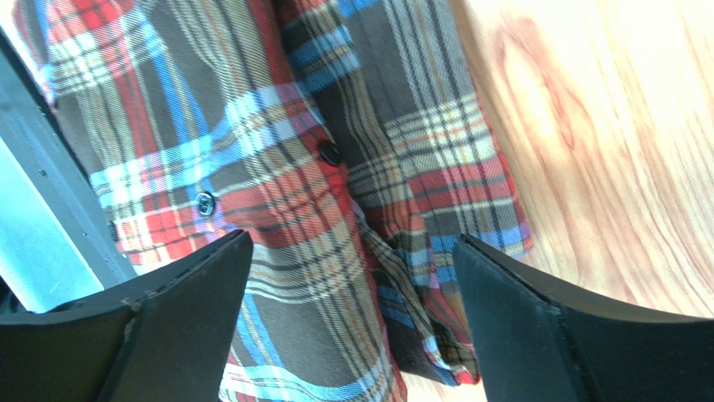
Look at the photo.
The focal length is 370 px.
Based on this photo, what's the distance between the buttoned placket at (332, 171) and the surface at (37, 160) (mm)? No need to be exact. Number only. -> 400
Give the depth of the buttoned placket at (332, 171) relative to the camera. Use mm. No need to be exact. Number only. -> 148
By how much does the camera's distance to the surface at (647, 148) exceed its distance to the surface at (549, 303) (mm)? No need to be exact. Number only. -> 47
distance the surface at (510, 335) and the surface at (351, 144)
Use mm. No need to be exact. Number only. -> 97
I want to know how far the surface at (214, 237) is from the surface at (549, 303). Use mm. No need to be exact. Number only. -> 146
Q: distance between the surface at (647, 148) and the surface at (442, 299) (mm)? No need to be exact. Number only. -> 96
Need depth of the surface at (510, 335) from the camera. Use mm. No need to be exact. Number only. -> 95
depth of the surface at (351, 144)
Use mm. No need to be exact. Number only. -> 159
